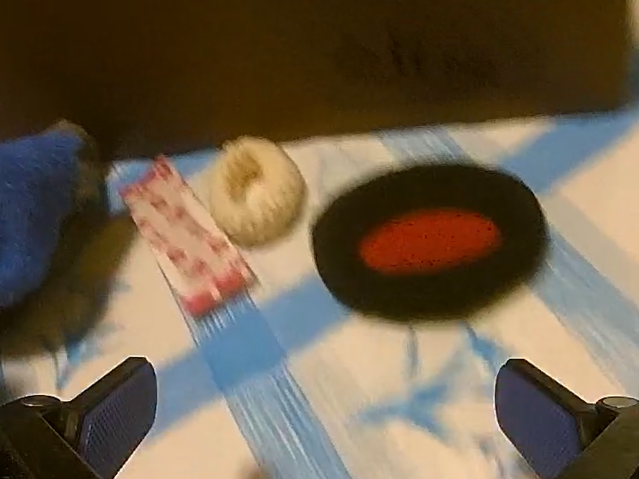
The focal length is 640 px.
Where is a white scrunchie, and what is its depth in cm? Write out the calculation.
Position in the image: (258, 191)
Edges: (218, 226), (289, 155)
Span in pixels = √((289 − 218)² + (226 − 155)²) = 100 px
Real span ≈ 4.3 cm
Distance from the camera = focal length × real span ÷ span in pixels = 640 × 4.3 ÷ 100 = 27.5 cm
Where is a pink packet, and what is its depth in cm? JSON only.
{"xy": [191, 247], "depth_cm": 26.5}
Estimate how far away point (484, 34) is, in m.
0.242
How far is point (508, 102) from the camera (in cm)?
26.8
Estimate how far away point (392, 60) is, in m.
0.257
